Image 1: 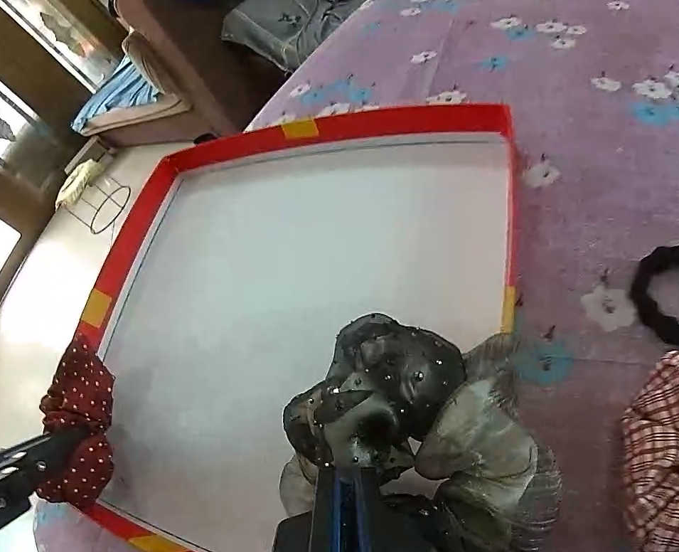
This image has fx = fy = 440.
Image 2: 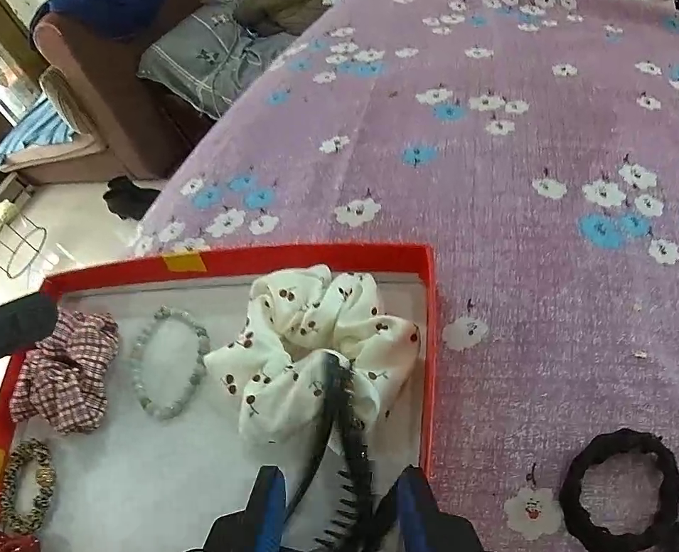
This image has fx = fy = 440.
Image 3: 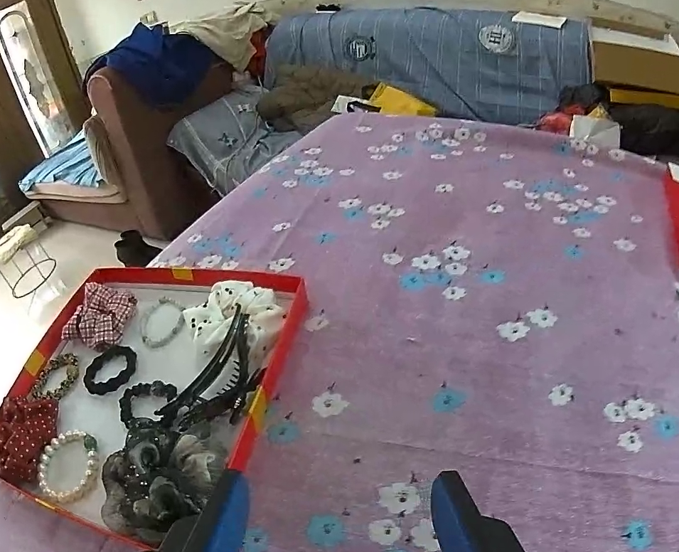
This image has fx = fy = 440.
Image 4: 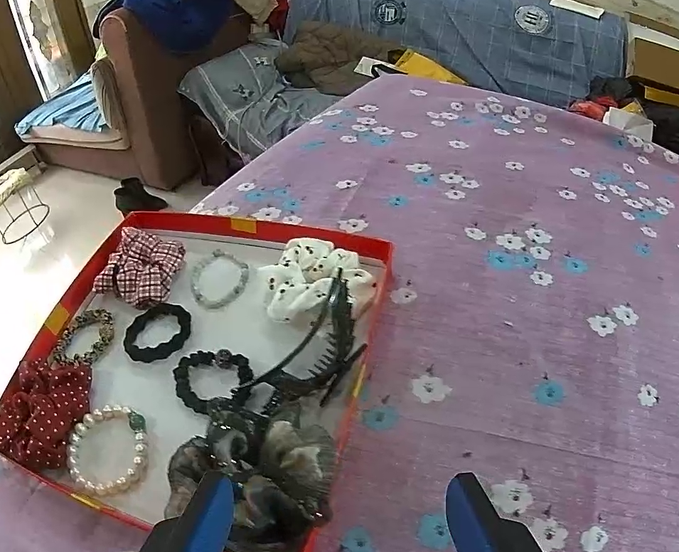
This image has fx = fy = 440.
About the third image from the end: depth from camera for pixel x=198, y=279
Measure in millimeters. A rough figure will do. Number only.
247
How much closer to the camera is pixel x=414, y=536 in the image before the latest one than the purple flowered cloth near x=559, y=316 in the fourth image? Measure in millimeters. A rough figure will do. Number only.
100
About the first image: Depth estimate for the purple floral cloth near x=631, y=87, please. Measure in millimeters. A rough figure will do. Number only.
237
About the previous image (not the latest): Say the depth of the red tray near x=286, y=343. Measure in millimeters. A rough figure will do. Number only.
365
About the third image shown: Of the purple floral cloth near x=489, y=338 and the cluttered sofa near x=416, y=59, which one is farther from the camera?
cluttered sofa
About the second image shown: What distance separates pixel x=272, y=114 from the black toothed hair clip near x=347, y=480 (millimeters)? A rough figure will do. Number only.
299
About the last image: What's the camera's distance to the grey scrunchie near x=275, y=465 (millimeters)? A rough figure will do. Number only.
212
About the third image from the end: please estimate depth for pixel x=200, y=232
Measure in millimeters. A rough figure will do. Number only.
290
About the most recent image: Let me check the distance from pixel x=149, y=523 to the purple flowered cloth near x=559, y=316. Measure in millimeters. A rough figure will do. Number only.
350
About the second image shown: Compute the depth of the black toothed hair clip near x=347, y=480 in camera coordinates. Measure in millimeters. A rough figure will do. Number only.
170
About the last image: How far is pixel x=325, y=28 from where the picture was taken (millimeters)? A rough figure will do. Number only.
1685
